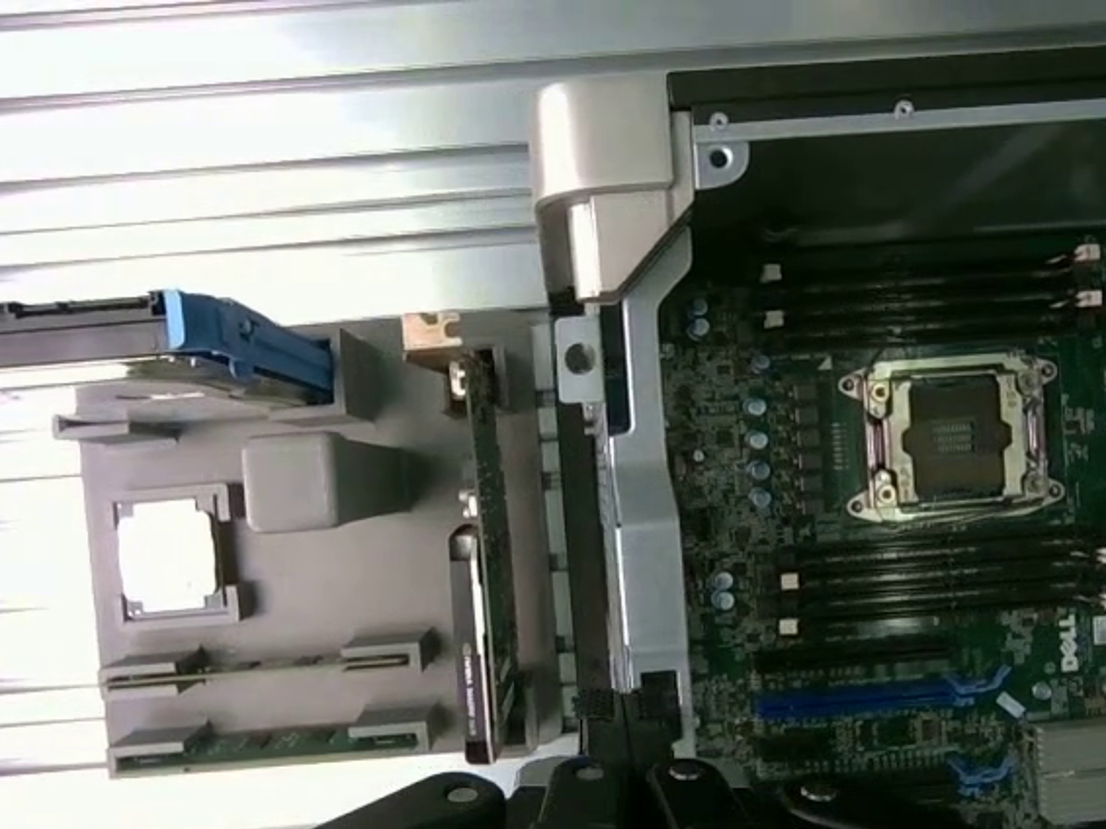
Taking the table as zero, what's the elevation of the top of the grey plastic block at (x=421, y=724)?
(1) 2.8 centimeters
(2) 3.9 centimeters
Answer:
(1) 2.8 centimeters
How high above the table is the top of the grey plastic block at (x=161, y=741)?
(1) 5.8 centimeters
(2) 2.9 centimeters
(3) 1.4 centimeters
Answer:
(2) 2.9 centimeters
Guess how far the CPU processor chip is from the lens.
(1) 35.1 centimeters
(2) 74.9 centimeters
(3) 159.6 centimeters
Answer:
(1) 35.1 centimeters
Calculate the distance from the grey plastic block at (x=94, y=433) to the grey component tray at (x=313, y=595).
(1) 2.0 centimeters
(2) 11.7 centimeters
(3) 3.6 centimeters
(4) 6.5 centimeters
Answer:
(2) 11.7 centimeters
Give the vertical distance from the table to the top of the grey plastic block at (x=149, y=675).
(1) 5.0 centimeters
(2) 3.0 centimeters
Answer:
(2) 3.0 centimeters
